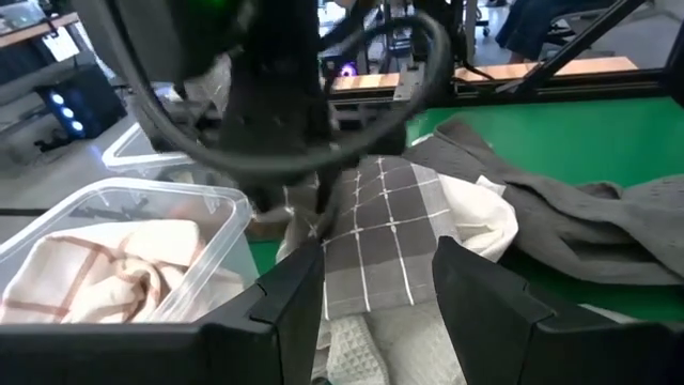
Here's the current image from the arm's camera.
Operator: Sliding the camera sideways to centre the white checked towel at (x=98, y=276), which way should it move, right or left?
Robot: left
Operator: Is a leftward sweep from the image centre the one that risks meeting the white checked towel at (x=98, y=276)?
Robot: yes
